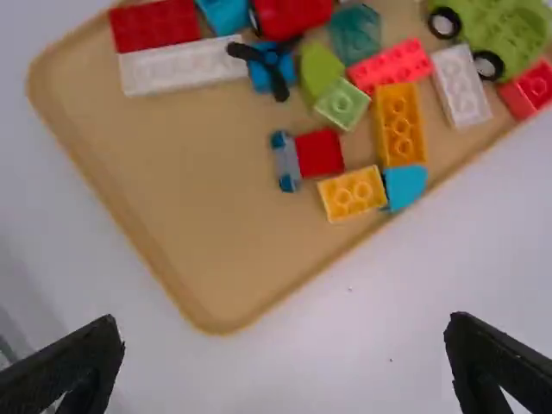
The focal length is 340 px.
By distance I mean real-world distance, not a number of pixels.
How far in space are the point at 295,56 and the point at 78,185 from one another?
8.13 inches

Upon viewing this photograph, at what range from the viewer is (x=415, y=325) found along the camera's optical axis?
0.29 m

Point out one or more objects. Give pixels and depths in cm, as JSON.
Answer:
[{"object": "white block", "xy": [461, 86], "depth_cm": 27.5}, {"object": "longer orange block", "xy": [399, 125], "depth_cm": 26.4}, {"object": "small yellow block", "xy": [351, 195], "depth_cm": 26.0}]

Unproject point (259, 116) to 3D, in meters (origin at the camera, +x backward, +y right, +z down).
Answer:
(-0.279, -0.020, -0.077)

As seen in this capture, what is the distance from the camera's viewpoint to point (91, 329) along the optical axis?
0.266 ft

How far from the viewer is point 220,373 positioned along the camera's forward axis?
0.28 meters

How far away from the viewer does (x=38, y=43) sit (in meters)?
0.27

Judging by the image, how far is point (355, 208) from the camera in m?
0.26

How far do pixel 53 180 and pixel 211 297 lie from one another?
0.16 meters

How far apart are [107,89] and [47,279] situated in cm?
16.3

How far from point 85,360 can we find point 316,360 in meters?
0.24

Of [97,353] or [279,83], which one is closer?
[97,353]

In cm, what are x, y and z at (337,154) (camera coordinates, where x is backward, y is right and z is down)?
(-25.6, 4.1, -4.2)

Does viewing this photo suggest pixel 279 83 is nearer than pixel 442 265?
Yes

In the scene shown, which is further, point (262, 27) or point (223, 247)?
point (223, 247)

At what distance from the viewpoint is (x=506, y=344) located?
72 mm

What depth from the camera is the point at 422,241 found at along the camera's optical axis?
0.29m

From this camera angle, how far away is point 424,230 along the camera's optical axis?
11.41 inches
